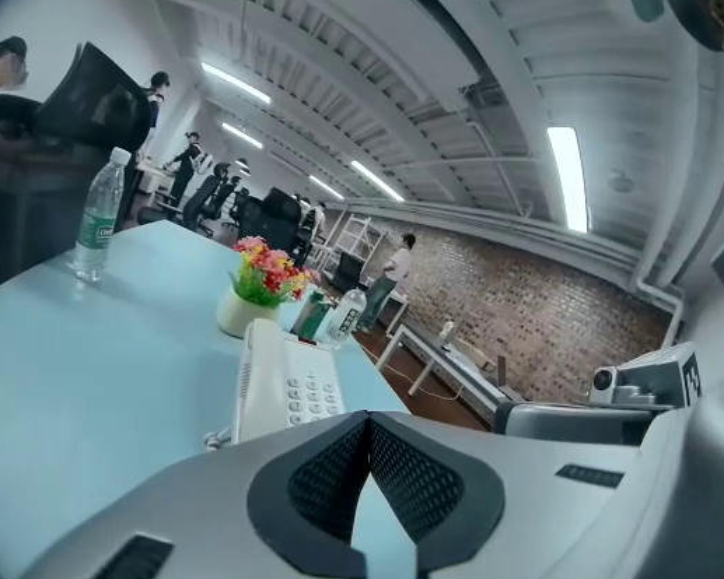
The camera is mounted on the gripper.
1. What's the 3D distance the spot at x=497, y=472 to the spot at x=321, y=353?
35.0 cm
2. What's the 3D distance the spot at x=427, y=206 to the spot at x=490, y=374?
344.9 cm
3. What's the 3D distance the spot at x=177, y=287 to the spot at x=300, y=459?
52.0 cm
